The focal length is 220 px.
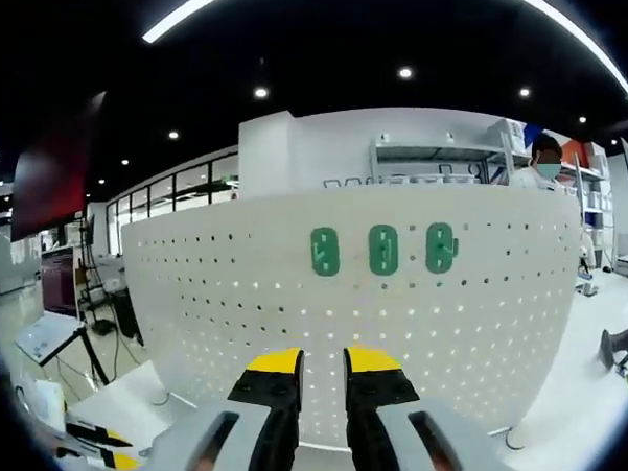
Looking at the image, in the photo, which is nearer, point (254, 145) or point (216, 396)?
point (216, 396)

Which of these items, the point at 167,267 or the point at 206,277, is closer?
the point at 206,277

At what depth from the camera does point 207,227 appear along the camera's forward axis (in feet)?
0.768

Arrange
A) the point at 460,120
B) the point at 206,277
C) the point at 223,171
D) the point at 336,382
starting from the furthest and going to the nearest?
the point at 223,171, the point at 460,120, the point at 206,277, the point at 336,382

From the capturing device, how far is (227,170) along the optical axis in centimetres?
354.4

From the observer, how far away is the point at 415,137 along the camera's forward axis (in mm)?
2348

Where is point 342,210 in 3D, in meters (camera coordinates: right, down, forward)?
(0.025, -0.022, 0.192)

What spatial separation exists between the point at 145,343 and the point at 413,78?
3271mm

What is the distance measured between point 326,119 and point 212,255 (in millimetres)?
2867

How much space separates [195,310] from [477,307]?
0.330 metres

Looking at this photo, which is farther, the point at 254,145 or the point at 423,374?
the point at 254,145

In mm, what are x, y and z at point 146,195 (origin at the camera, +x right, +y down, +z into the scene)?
(-4068, -1011, 4191)

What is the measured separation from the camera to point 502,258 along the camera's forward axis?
0.504 feet

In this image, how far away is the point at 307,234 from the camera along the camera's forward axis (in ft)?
0.664

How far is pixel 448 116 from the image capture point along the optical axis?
221.6 cm

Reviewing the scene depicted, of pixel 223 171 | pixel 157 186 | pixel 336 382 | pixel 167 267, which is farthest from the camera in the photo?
pixel 157 186

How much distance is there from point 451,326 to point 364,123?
9.274 ft

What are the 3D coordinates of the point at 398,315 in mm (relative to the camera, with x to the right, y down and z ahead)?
(78, 75, 185)

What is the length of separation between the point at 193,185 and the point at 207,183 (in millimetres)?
377

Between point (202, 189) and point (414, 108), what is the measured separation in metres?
3.748

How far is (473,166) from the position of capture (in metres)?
2.151

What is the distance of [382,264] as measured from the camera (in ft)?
0.611

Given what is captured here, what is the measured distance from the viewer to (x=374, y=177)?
1.986 meters
